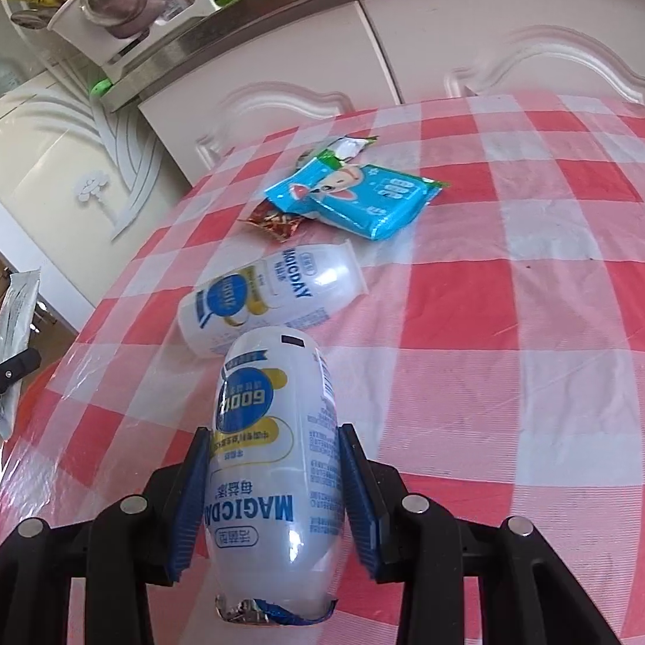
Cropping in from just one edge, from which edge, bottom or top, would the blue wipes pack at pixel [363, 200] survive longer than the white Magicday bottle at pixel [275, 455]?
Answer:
Bottom
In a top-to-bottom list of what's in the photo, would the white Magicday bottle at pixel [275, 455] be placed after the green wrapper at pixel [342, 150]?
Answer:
Yes
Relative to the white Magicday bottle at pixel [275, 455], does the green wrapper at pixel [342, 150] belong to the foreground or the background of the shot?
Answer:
The background
